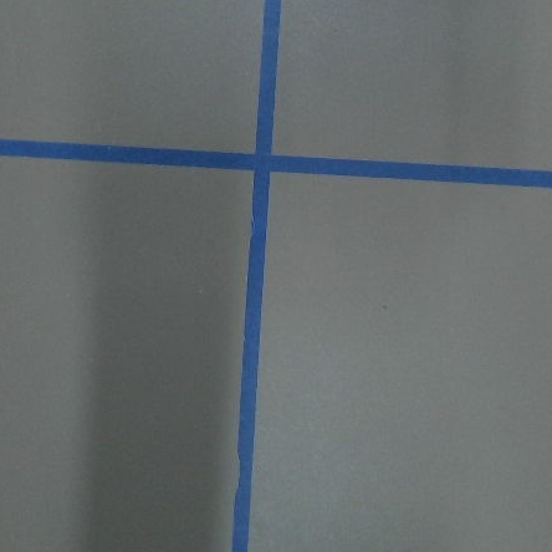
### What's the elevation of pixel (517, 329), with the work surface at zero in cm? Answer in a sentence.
Measured up from the work surface, pixel (517, 329) is at 0.0 cm.

